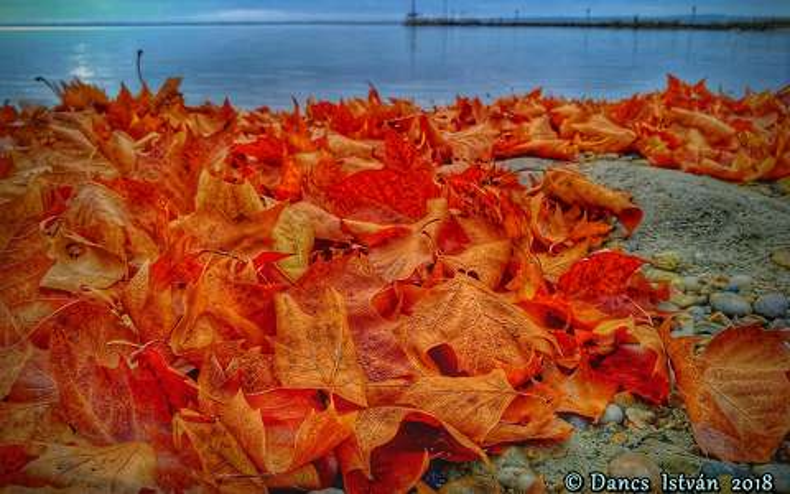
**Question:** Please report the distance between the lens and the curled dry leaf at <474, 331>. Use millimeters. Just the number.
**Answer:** 746

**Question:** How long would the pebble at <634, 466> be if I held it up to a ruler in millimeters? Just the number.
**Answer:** 43

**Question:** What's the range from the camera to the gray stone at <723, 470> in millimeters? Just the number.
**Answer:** 697

